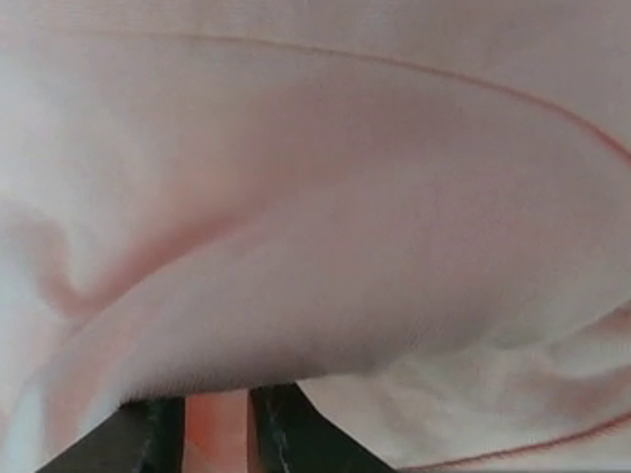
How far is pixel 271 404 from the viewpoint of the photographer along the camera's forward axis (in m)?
0.113

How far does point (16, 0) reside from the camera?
0.139 m

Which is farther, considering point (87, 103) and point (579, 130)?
point (87, 103)

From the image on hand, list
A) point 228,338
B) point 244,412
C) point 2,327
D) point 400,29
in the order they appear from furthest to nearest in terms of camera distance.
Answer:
point 2,327 → point 244,412 → point 228,338 → point 400,29

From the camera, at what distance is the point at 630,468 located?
0.436ft

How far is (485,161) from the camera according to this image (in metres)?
0.117

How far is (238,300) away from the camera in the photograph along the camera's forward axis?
0.136 metres

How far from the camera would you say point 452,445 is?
147 mm

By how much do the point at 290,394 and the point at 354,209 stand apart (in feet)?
0.106

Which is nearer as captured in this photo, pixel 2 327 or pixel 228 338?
pixel 228 338

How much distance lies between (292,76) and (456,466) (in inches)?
3.18

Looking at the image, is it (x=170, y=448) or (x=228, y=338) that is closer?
(x=170, y=448)

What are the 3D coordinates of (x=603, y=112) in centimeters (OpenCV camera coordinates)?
(3.9, -1.7, 10.9)

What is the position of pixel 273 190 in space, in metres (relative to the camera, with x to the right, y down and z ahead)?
(-0.008, -0.008, 0.134)

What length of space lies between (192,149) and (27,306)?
0.226ft

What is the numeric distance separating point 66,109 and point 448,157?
0.249 ft

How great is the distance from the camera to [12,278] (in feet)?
0.582

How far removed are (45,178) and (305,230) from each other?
2.52 inches

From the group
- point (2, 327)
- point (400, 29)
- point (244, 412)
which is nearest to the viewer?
point (400, 29)

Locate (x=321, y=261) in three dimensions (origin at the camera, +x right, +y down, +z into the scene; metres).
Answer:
(0.001, 0.004, 0.130)

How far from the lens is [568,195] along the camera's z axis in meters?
0.114

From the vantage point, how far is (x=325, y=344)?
0.132 meters

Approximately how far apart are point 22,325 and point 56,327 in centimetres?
1.5
